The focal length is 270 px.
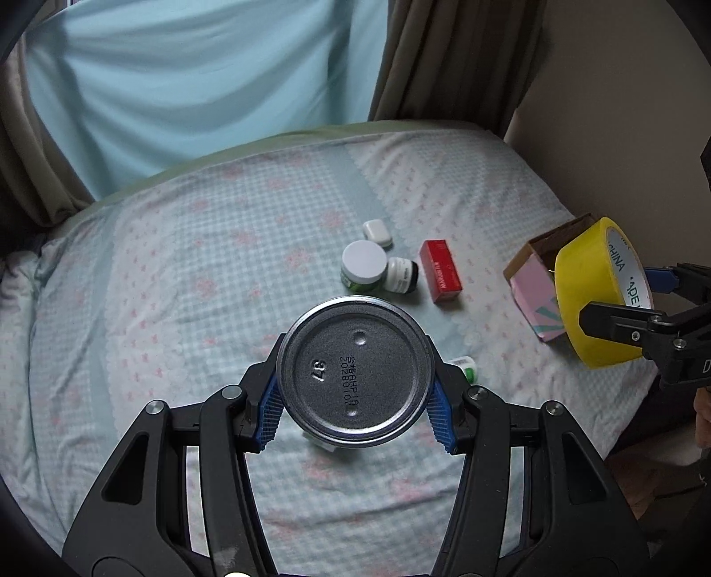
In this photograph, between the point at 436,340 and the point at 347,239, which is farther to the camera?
the point at 347,239

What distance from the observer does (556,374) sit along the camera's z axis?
1.235ft

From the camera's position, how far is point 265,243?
1.561ft

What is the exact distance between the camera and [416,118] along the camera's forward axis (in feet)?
2.726

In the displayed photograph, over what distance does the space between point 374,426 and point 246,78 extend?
3.128 ft

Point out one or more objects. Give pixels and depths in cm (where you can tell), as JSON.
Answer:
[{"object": "tape roll", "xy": [596, 288]}, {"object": "red box", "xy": [440, 270], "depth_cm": 43.8}, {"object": "metal can", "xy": [354, 373], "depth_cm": 9.0}, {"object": "small dark-capped bottle", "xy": [402, 274], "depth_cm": 41.6}]

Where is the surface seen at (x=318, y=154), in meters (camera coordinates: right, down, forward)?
(-0.092, -0.286, 0.618)

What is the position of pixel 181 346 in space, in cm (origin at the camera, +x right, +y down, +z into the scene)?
(-27.5, 11.7, 35.8)

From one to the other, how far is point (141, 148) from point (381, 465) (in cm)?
108.9

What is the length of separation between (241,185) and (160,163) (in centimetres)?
51.8

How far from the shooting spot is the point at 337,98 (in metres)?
0.860

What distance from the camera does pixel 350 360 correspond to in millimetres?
91

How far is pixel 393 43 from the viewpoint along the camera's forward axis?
0.587 metres

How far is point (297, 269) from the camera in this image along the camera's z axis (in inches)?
17.89

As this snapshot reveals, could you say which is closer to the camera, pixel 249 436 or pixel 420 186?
pixel 249 436

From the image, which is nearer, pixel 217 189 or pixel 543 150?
pixel 217 189

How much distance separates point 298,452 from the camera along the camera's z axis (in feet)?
0.992
